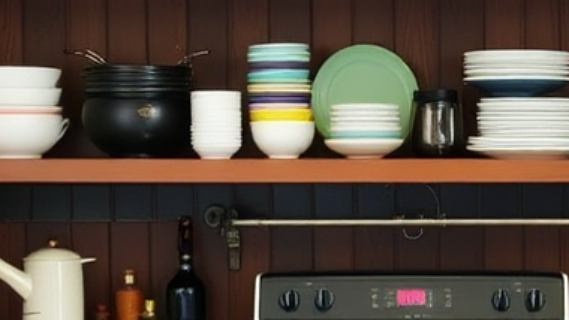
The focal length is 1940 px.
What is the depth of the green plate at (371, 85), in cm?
430.1
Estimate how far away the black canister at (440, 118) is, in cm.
420.3
